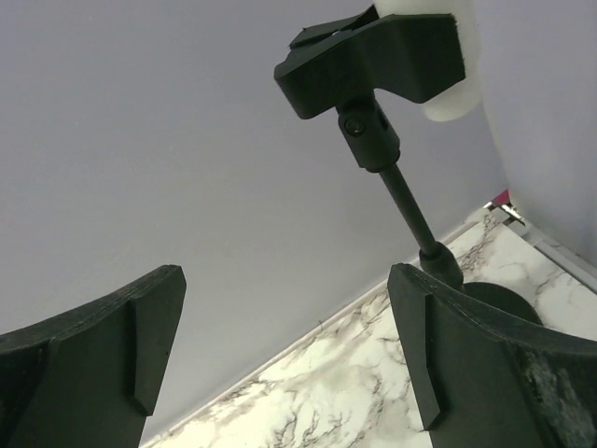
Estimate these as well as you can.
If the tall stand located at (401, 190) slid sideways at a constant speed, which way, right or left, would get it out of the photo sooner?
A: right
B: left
A

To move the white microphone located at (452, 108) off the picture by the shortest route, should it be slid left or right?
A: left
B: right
B

